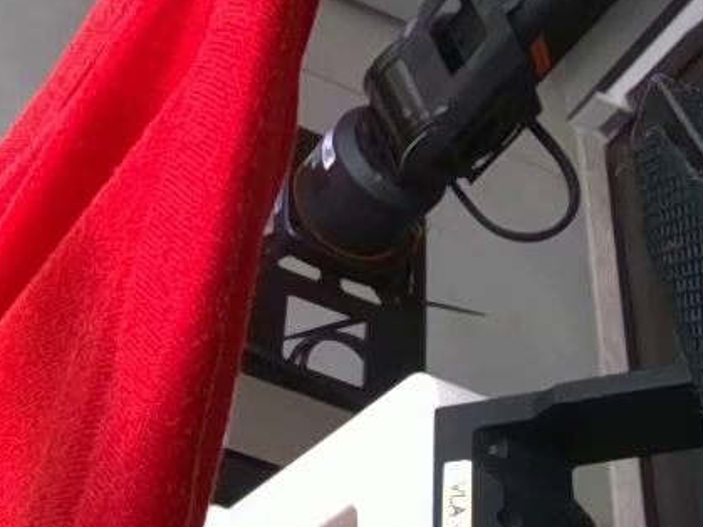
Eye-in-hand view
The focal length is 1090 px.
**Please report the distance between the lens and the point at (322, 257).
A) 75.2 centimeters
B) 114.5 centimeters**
A

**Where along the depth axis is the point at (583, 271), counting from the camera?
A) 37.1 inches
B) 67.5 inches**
B

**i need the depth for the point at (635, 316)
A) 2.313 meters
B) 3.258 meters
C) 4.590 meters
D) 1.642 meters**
D

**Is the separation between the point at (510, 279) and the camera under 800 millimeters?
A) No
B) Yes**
A

